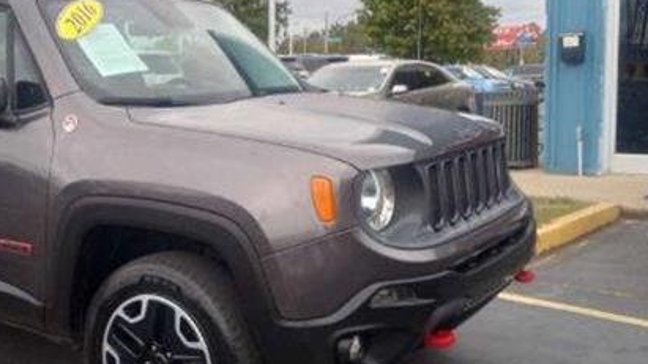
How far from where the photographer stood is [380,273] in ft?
10.2

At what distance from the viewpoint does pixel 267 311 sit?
123 inches

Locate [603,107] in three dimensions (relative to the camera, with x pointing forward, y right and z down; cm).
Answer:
(1091, 313, -84)

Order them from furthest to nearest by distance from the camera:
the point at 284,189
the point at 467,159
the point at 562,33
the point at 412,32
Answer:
the point at 412,32 → the point at 562,33 → the point at 467,159 → the point at 284,189

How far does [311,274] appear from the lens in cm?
306

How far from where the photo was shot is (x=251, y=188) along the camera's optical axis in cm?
313

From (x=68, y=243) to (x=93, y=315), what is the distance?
0.29m

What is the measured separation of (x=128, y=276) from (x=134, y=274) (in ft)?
0.10

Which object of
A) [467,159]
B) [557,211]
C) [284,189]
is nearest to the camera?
[284,189]

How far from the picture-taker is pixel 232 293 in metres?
3.25

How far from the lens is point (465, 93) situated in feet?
47.8

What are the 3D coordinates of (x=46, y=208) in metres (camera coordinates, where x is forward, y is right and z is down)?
(3.51, -1.06, 0.10)

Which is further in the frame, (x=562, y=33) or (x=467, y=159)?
(x=562, y=33)

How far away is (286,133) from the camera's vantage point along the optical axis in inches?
131

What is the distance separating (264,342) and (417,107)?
4.68 feet

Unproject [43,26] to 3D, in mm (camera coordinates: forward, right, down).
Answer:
(3755, -1150, -641)

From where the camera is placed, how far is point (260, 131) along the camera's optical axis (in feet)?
10.9

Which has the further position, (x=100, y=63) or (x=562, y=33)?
(x=562, y=33)

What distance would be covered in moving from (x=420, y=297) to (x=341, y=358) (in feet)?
1.10

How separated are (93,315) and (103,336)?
8cm

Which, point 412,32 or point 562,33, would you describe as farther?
point 412,32

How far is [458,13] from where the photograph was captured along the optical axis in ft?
121

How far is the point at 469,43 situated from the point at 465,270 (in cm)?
3580
